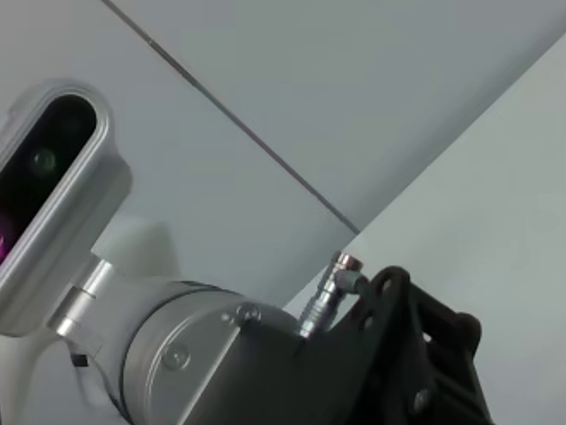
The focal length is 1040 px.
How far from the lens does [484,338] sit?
23.11 inches

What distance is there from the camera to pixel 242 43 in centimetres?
71.2

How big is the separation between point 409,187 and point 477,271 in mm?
143

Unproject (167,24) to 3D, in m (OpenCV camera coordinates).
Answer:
(-0.077, -0.125, 0.696)

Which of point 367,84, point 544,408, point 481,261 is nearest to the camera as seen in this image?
point 544,408

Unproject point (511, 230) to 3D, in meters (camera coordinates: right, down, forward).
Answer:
(0.141, 0.011, 0.634)

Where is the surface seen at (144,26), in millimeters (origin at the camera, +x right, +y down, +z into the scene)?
(-91, -124, 693)

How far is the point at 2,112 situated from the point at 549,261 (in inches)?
14.32

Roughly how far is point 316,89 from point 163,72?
0.356ft

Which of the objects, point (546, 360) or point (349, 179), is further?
point (349, 179)

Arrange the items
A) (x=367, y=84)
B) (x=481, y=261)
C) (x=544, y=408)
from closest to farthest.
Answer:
(x=544, y=408) < (x=481, y=261) < (x=367, y=84)

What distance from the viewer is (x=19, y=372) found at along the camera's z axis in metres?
0.427

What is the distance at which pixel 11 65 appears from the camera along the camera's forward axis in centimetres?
68.6

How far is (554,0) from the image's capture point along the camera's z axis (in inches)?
29.53

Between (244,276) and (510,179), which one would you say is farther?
(244,276)

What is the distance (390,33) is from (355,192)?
0.407ft

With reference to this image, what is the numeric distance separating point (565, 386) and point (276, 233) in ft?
1.008

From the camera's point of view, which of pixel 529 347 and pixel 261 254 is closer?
pixel 529 347

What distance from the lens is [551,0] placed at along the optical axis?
0.749m

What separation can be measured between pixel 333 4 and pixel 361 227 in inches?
6.88

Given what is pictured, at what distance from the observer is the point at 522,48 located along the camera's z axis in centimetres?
76.0

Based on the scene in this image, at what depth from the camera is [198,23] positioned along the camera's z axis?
0.700 m

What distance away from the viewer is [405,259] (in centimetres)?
69.9
